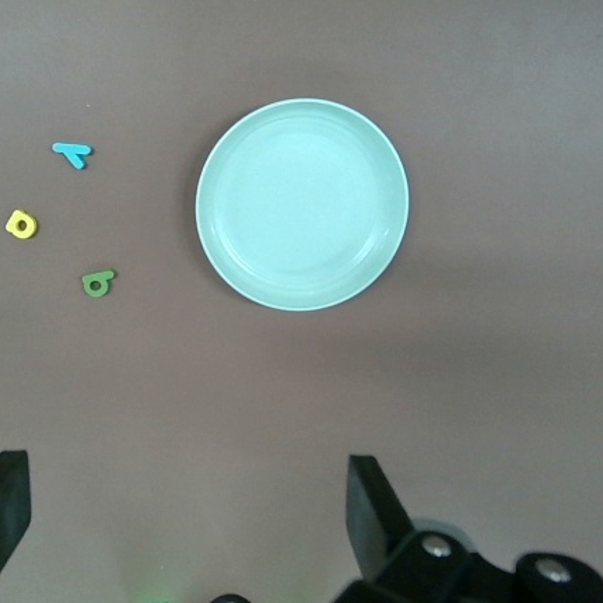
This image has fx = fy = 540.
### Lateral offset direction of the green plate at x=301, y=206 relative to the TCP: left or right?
Right.

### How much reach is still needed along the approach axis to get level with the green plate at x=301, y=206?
Around 37.2 centimeters.

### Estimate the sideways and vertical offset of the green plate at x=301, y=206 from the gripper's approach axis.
8.5 centimeters right; 7.8 centimeters up.

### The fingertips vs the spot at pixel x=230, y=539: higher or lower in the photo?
Higher.

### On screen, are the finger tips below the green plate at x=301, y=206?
Yes.

